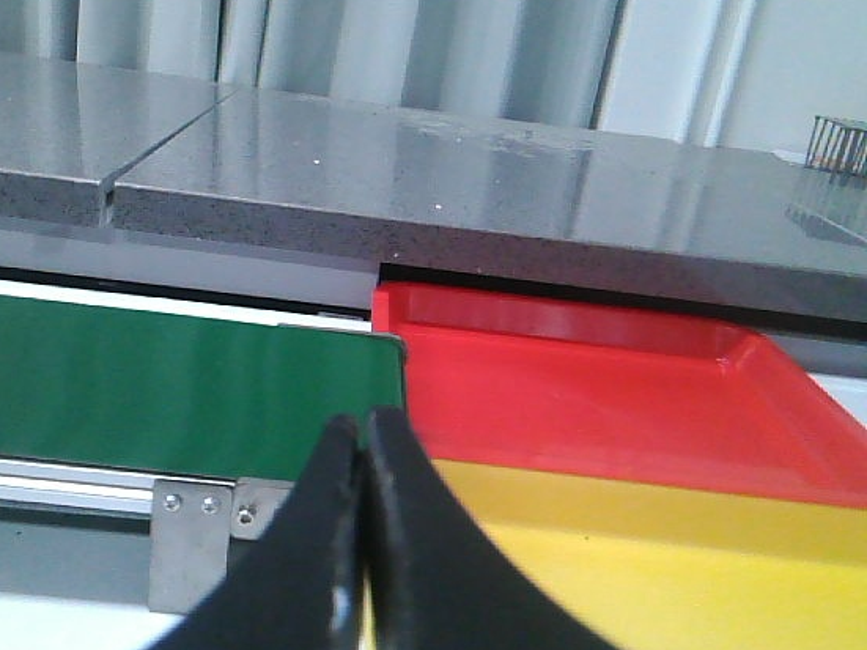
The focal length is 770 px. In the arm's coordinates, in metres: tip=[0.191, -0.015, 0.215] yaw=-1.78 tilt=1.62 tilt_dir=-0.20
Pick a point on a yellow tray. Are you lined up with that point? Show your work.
Yellow tray: at (672, 570)
Where the gripper would land if it went straight down: below the picture
Offset right in the picture: about 0.170 m
Offset up in the picture: about 0.235 m
Picture right, in the arm's axes = (cos(yaw), sin(yaw)) = (cos(-1.78), sin(-1.78)) = (-0.208, -0.978)
Picture up, in the arm's axes = (-sin(yaw), cos(yaw)) = (0.978, -0.208)
Move = offset right * picture right + offset up * picture up = 0.170 * (-0.208, -0.978) + 0.235 * (0.978, -0.208) = (0.194, -0.215) m
Target = tip + move = (0.191, -0.015) + (0.194, -0.215) = (0.385, -0.230) m
Length of the move = sqrt(0.194^2 + (-0.215)^2) = 0.290 m
Lined up (within 0.02 m)? 0.290 >= 0.02, so no
